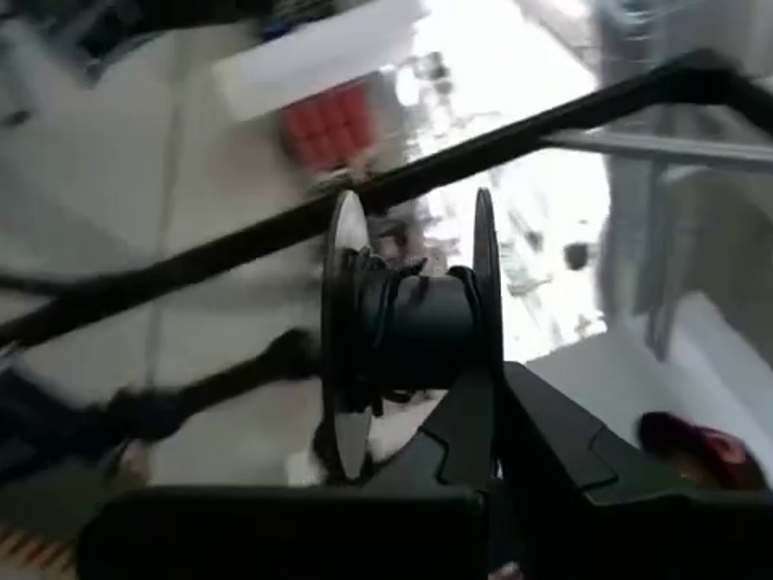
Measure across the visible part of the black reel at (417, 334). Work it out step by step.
True size ≈ 3.8 cm
Edge pixels: (322, 331), (501, 338)
Apparent size = sqrt((501 - 322)^2 + (338 - 331)^2) = 179 px
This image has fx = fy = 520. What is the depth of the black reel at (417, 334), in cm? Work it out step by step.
Distance = focal length * true size / apparent size = 520 * 3.8 / 179 = 11.0 cm
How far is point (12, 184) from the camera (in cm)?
211.9
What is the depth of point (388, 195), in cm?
62.1
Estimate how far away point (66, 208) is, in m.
2.38
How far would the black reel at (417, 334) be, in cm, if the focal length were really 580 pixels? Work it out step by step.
Distance = focal length * true size / apparent size = 580 * 3.8 / 179 = 12.3 cm
